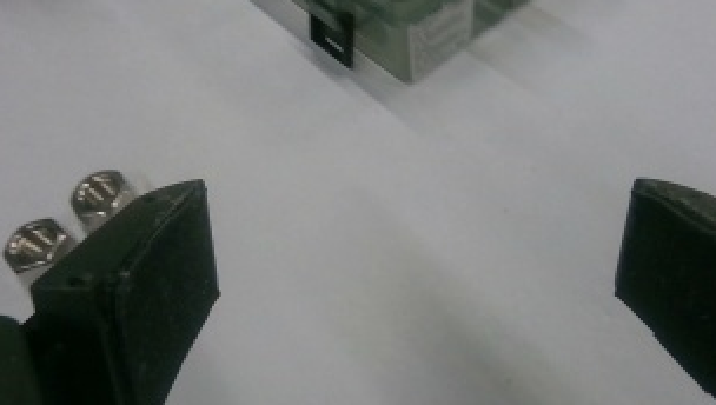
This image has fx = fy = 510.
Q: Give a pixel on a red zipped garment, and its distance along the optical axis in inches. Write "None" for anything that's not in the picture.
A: None
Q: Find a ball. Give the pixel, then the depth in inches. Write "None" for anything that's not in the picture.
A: None
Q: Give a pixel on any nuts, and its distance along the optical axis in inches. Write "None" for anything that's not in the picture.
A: (97, 194), 7.6in
